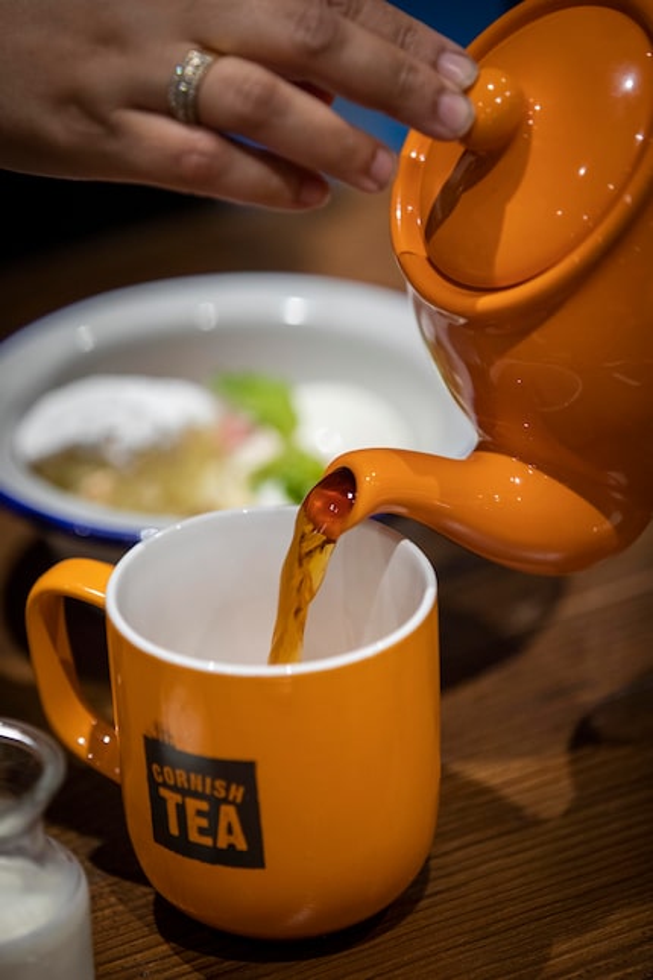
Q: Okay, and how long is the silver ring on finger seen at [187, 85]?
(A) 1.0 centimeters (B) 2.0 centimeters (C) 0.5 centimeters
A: B
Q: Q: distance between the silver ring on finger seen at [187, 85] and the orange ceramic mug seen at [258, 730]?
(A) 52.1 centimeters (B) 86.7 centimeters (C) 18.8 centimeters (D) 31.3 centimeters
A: C
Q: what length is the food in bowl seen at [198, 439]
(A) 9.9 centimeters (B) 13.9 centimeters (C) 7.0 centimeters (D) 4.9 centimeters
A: B
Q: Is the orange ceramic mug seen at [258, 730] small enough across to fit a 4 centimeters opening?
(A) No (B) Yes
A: A
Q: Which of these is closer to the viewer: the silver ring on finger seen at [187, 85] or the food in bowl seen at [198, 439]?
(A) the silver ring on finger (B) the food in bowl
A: A
